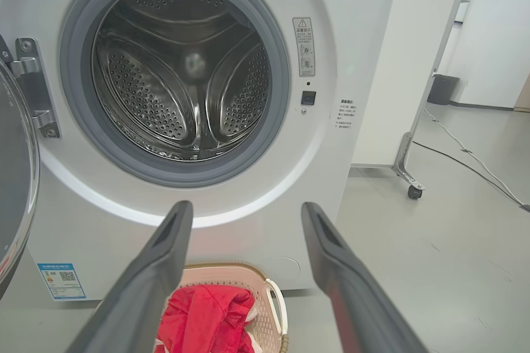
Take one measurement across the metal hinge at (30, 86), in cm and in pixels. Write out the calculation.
True size ≈ 13.8 cm
Edges: (18, 38), (44, 137)
Apparent size = √((44 - 18)² + (137 - 38)²) = 102 px
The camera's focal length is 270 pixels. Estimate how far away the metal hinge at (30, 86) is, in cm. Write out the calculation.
Depth = focal length · true size / apparent size = 270 · 13.8 / 102 = 36.5 cm
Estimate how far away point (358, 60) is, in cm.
40.2
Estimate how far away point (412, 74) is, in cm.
106.3
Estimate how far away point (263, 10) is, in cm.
36.9
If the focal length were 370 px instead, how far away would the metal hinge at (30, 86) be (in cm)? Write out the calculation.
Depth = focal length · true size / apparent size = 370 · 13.8 / 102 = 50.1 cm
